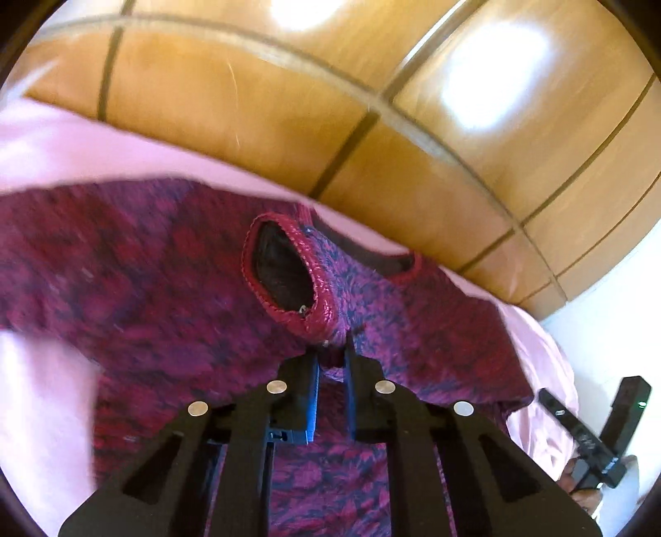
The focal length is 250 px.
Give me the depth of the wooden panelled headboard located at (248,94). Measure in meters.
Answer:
0.259 m
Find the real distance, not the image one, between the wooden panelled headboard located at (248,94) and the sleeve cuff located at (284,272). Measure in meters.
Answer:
0.278 m
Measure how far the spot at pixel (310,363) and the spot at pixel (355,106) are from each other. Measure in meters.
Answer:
0.324 m
